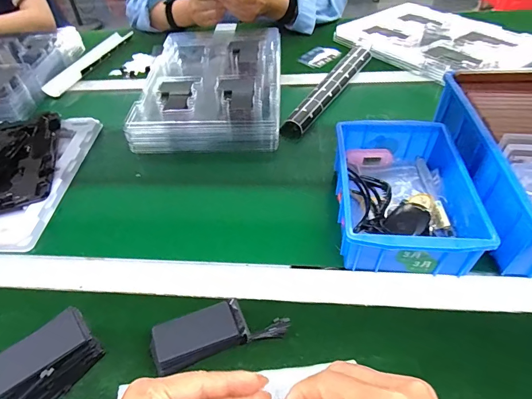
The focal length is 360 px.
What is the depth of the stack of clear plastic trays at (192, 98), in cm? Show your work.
Opposite edges: (123, 124), (280, 124)
Real size ≈ 29.3 cm
Size in the image = 280 - 123 = 157 px
Depth = focal length * real size / size in the image = 360 * 29.3 / 157 = 67.2 cm
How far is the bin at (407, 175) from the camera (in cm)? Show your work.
Opposite edges: (340, 237), (499, 238)
Real size ≈ 18.4 cm
Size in the image = sqrt((499 - 340)^2 + (238 - 237)^2) = 159 px
Depth = focal length * real size / size in the image = 360 * 18.4 / 159 = 41.7 cm
